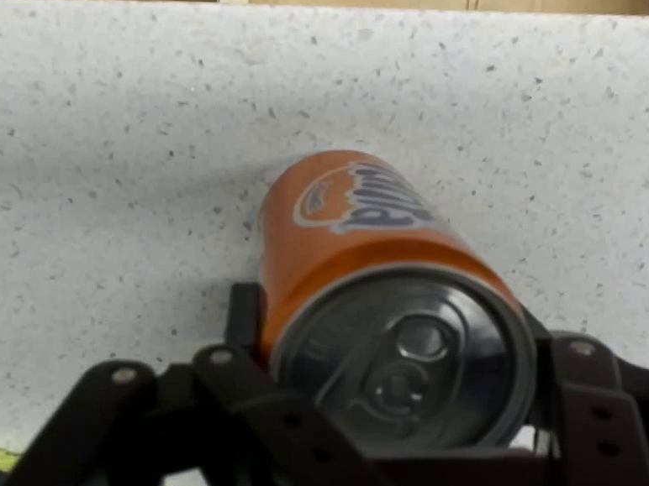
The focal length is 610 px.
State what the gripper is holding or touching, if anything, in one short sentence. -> The gripper is holding an orange drink can.
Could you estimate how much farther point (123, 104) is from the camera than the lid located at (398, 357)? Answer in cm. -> 6.8 centimeters
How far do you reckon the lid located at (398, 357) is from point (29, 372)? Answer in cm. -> 16.6 centimeters
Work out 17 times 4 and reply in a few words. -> It is 68.
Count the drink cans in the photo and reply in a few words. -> One drink can.
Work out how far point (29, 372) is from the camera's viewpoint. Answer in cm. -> 22.9 centimeters
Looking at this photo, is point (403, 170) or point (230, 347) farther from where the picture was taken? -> Point (403, 170)
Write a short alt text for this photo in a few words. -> Orange soda can between black gripper fingers
